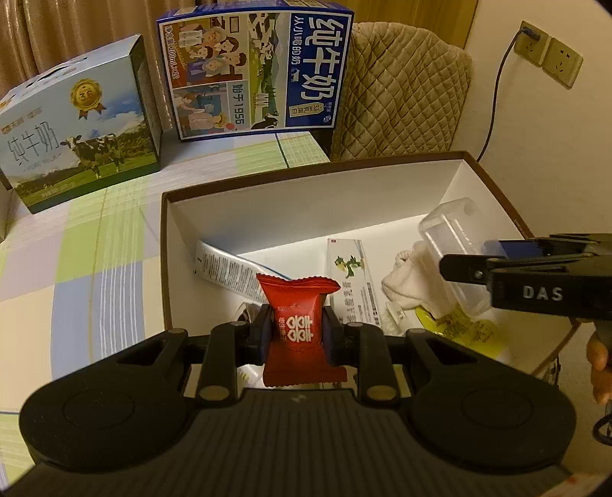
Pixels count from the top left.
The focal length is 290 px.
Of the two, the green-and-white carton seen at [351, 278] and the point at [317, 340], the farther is the green-and-white carton seen at [351, 278].
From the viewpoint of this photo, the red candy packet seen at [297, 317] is 140 millimeters away.
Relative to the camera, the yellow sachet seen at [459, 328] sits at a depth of 266 millimeters.
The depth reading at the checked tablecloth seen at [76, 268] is 296 millimeters.
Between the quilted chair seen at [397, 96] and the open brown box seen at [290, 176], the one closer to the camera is the open brown box.
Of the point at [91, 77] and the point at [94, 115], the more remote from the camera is the point at [94, 115].
